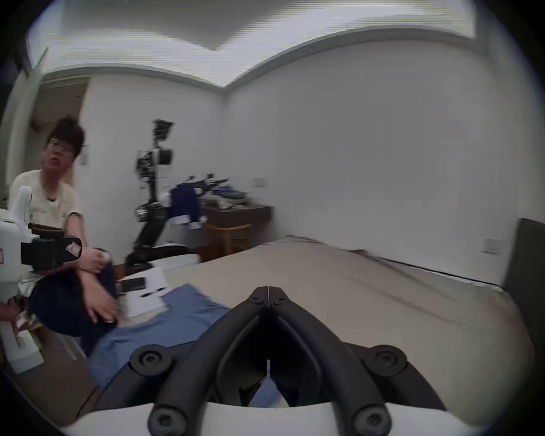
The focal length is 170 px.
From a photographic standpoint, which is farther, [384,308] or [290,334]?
[384,308]

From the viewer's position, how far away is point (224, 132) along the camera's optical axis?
7.257 feet

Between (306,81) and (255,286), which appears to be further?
(306,81)

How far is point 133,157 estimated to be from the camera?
1480 millimetres

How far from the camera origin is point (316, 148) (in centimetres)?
136.3

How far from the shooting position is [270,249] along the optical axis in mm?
1247

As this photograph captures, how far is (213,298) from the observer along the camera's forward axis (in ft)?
2.097

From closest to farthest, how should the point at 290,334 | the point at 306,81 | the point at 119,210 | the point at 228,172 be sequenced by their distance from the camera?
the point at 290,334, the point at 306,81, the point at 119,210, the point at 228,172

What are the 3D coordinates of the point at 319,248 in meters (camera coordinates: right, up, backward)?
(0.374, -0.237, -1.302)

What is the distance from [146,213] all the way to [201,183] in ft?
1.745

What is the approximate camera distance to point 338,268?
37.65 inches

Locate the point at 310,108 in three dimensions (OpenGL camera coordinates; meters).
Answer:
(0.349, 0.986, -1.319)

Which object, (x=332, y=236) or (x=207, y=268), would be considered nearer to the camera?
(x=207, y=268)

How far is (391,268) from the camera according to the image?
92.7 centimetres

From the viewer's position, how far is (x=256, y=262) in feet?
3.313

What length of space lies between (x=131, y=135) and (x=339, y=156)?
224.7 cm

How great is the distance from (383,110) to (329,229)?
3.464 ft

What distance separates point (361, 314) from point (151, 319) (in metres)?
0.797

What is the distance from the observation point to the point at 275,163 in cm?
167.8

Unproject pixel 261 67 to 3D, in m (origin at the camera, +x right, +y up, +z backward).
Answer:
(-0.117, 1.744, -1.484)

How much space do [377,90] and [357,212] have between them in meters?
0.996

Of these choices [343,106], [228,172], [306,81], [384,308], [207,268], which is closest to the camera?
[384,308]

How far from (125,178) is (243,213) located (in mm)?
1495
